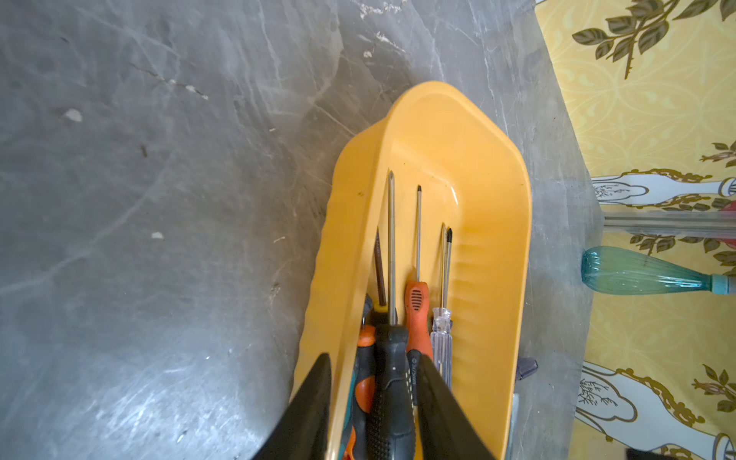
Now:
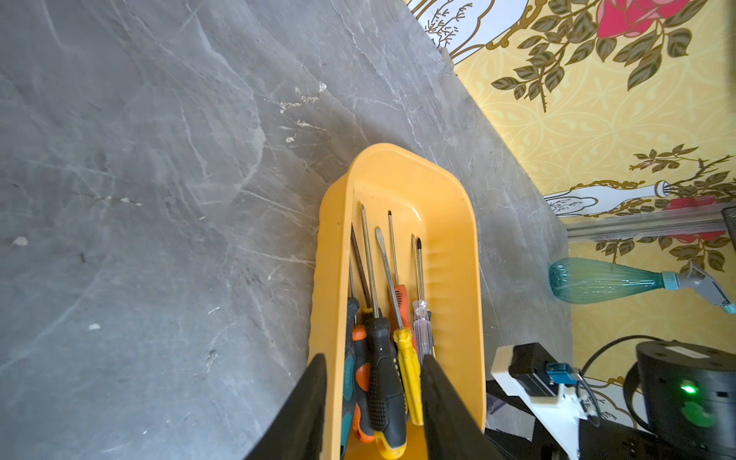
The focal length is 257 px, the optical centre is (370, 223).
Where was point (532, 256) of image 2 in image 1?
[571, 239]
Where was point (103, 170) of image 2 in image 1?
[167, 43]
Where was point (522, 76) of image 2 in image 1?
[614, 29]
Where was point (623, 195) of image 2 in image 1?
[680, 189]
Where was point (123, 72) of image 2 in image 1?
out of view
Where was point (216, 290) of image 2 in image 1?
[282, 217]
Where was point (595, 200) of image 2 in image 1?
[645, 190]
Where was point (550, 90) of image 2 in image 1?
[641, 51]
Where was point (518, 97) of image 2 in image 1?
[599, 56]
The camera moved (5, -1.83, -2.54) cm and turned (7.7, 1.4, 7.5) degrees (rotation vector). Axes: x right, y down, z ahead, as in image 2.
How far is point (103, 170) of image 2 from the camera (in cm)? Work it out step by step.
Same point in image 1: (167, 43)
Lens distortion: small, but non-square pixels can throw off triangulation
Depth by eye ≈ 14.6 cm
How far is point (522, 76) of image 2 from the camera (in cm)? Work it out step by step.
Same point in image 1: (614, 29)
Lens distortion: small, but non-square pixels can throw off triangulation
Depth by eye ≈ 44.7 cm
